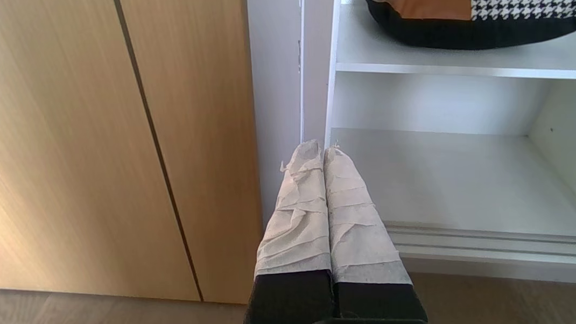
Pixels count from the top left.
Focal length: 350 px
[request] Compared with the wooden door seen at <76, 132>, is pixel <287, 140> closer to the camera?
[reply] no
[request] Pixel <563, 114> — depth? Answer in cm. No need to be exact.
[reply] 114 cm
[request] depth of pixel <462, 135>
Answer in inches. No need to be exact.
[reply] 53 in
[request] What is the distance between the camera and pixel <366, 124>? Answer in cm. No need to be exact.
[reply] 136 cm
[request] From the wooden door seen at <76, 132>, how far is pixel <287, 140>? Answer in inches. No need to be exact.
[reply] 15 in
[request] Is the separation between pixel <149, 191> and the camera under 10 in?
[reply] no
